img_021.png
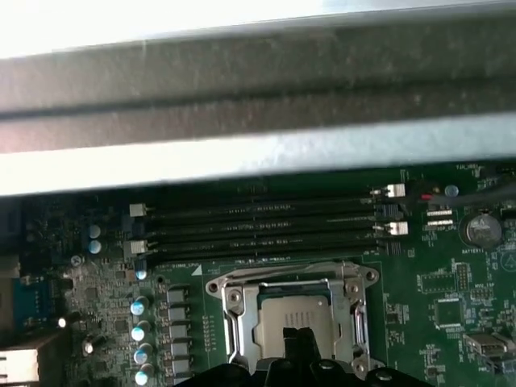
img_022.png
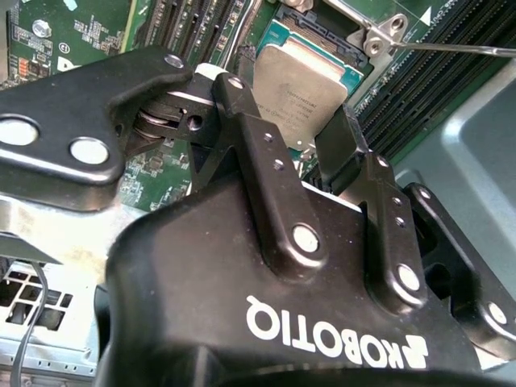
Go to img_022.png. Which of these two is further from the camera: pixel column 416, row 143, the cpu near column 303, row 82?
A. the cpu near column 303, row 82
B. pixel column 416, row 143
B
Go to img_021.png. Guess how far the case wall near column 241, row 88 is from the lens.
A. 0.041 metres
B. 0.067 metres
A
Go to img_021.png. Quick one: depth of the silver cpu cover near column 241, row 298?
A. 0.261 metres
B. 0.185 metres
B
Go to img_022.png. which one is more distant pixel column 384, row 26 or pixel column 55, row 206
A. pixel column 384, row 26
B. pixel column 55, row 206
A
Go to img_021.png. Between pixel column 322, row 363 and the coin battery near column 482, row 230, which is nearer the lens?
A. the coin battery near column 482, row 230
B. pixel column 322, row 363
B
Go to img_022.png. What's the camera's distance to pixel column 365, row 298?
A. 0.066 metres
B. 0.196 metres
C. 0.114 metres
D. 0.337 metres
A
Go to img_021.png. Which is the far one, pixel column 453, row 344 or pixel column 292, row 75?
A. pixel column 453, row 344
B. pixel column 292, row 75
A
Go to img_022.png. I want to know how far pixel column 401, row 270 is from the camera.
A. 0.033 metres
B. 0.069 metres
B
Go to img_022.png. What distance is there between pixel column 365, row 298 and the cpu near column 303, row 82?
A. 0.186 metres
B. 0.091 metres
B
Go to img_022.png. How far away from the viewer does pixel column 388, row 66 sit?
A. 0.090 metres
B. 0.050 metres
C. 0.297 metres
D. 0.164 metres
D
